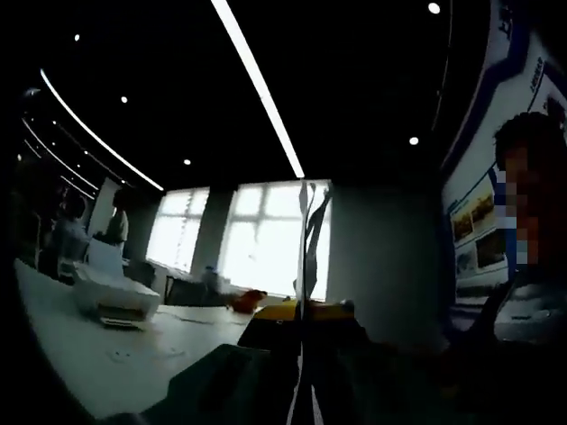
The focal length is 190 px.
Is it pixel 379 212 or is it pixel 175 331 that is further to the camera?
pixel 379 212

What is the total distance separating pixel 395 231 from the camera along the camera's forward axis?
86.25 inches

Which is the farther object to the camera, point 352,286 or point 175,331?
point 352,286

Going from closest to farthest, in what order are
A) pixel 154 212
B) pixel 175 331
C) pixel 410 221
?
pixel 175 331, pixel 410 221, pixel 154 212

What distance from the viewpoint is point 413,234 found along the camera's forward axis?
6.816 ft

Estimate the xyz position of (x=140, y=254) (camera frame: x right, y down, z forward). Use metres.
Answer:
(-3.658, 1.044, 3.713)

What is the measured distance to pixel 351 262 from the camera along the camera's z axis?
225.8 cm

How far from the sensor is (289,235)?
8.954 ft

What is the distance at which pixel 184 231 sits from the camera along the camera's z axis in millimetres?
3466

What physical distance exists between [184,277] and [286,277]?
1.941 metres

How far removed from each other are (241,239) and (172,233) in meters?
1.806

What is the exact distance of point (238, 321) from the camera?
1.147m

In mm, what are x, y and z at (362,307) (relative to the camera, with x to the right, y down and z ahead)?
(945, 1168, 1967)

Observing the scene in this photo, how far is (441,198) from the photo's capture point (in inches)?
73.88

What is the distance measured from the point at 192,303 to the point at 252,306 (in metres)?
0.622

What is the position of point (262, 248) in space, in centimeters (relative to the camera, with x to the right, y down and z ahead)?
(-31.2, 54.1, 279.2)

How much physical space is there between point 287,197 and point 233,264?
53.76 inches

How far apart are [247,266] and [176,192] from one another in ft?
9.054

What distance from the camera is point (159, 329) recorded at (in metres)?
0.563

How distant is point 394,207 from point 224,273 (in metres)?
2.738

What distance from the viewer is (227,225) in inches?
123.62

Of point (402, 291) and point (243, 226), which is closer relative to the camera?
point (402, 291)

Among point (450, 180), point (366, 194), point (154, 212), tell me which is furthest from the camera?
point (154, 212)
